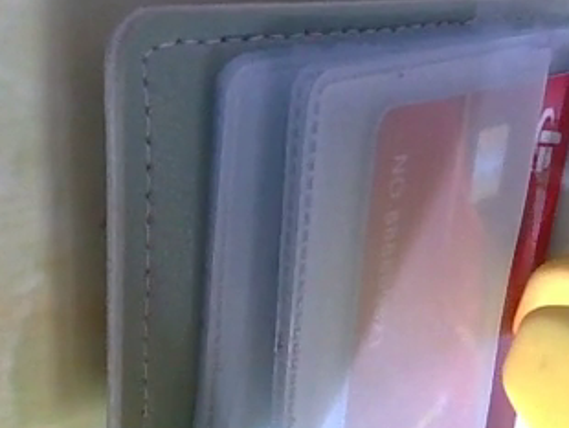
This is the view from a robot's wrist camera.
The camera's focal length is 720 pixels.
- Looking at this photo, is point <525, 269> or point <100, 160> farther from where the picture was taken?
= point <525, 269>
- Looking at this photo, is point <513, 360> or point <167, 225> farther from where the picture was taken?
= point <513, 360>
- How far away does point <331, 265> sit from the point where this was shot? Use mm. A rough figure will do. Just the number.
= 91
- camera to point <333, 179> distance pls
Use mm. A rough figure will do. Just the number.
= 85
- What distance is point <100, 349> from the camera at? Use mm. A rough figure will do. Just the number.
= 86
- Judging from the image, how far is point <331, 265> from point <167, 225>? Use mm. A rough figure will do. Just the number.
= 22
